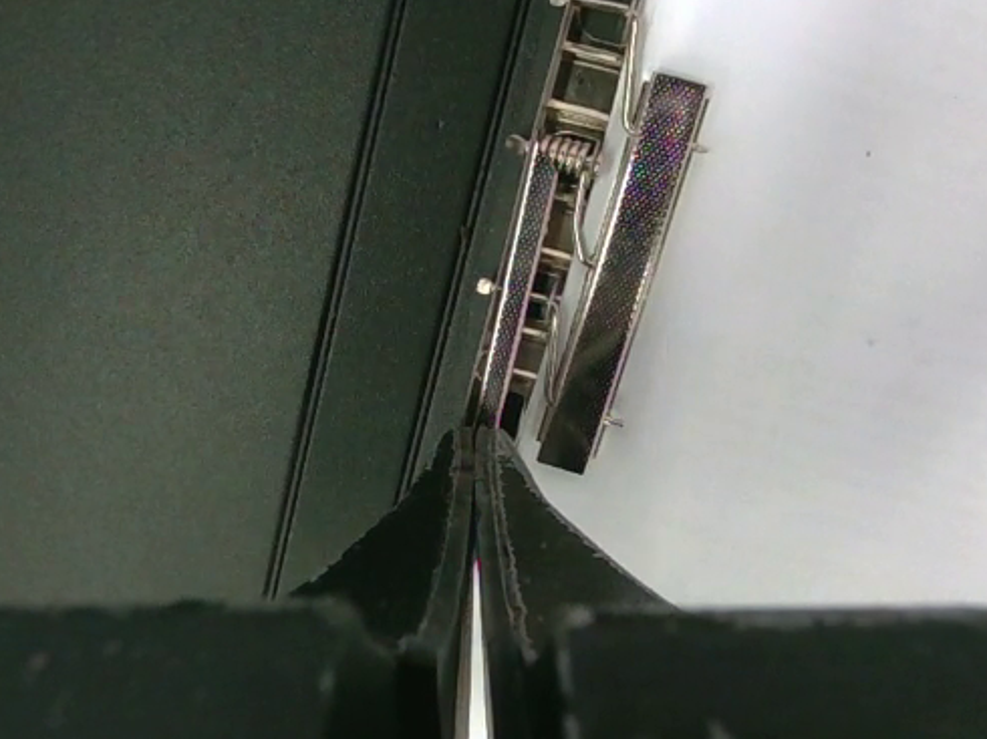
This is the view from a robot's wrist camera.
How far are the tips of the gripper jaws from the metal spine clip near (593, 63)?
a: 12 cm
b: 23 cm
c: 4 cm
d: 7 cm
Answer:
d: 7 cm
